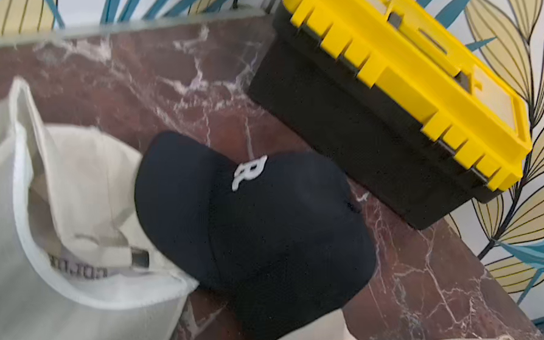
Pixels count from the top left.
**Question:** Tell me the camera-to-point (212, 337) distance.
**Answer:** Around 35.7 centimetres.

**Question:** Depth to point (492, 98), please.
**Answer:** Around 56.5 centimetres.

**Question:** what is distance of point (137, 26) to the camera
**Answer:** Around 57.9 centimetres.

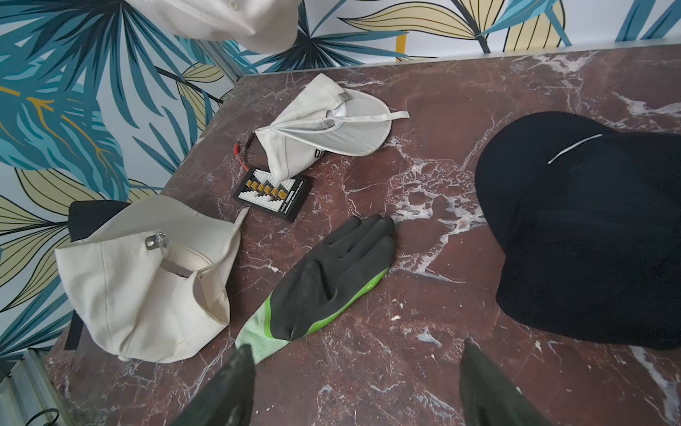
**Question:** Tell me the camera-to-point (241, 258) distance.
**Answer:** Around 46.9 centimetres.

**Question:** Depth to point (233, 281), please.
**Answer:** Around 45.5 centimetres.

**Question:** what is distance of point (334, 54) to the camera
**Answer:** Around 60.6 centimetres.

